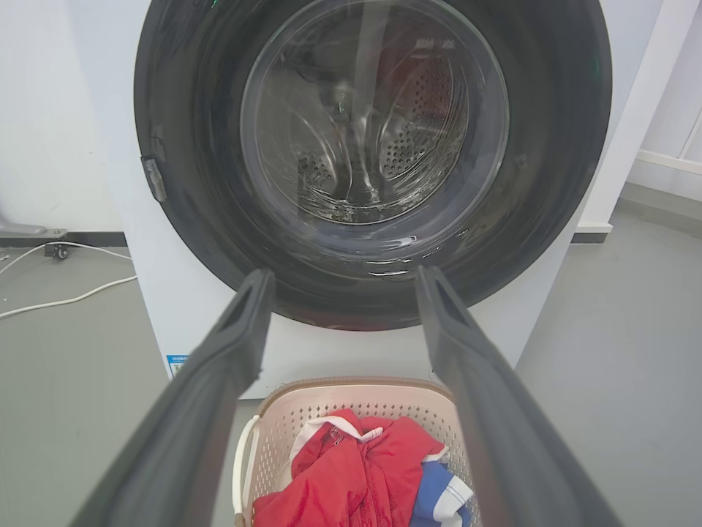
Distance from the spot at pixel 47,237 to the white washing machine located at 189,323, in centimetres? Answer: Somewhere around 82.3 centimetres.
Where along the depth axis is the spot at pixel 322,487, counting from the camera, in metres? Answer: Estimated at 0.433 metres.
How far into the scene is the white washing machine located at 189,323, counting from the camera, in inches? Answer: Maybe 20.9 inches.
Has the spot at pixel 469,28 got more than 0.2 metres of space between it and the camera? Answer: Yes
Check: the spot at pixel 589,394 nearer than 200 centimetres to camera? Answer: Yes
